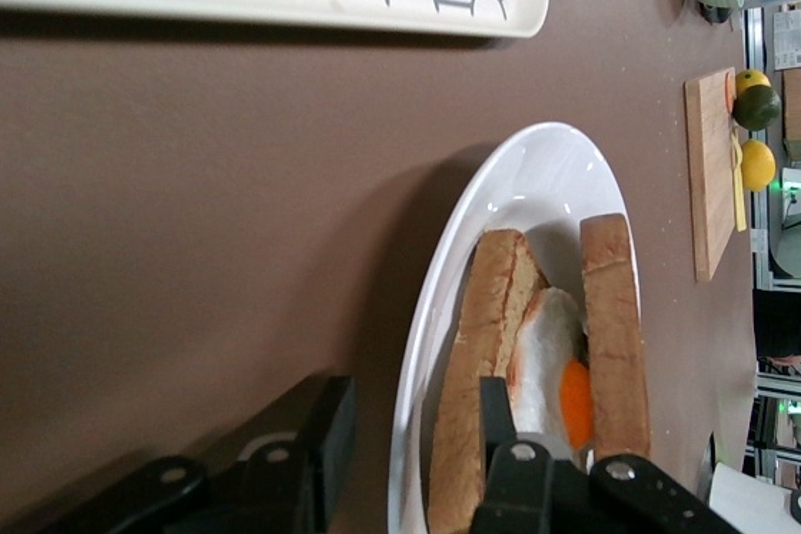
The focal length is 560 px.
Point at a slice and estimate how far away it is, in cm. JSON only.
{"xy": [615, 342], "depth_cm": 19.6}
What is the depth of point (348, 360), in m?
0.171
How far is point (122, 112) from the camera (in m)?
0.117
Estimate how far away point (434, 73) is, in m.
0.212
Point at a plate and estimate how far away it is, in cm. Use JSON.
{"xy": [547, 178], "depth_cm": 24.0}
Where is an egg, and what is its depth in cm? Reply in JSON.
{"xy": [547, 374], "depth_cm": 21.0}
